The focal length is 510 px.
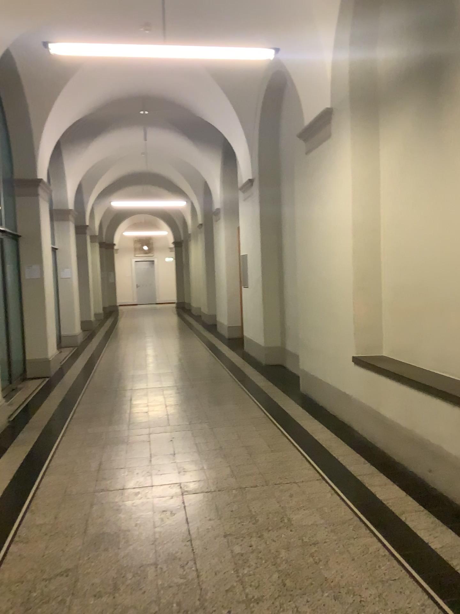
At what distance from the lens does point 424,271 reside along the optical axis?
3934 millimetres

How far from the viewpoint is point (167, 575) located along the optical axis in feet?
8.28

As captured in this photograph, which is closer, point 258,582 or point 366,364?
point 258,582

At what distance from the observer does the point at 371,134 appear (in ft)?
14.9

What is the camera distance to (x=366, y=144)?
4566 mm

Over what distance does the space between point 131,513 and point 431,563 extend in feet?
5.70

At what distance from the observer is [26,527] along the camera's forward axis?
305cm

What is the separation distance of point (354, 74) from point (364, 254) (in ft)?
5.23

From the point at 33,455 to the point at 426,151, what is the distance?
155 inches

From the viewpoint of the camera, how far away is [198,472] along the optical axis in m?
3.79

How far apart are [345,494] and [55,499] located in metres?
1.93

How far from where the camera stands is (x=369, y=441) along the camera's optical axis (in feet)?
14.1

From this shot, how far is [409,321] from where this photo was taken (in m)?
4.17

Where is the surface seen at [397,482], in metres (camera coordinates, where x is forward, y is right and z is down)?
(3.50, 1.16, 1.25)

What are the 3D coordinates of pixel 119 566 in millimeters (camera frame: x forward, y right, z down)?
(2617, -561, 1364)

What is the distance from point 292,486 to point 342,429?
1.35 meters

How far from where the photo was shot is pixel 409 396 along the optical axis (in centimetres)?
377

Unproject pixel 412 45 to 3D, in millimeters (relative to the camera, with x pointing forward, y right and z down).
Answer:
(3961, 1424, -1978)

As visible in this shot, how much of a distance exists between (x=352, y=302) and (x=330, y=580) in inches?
109
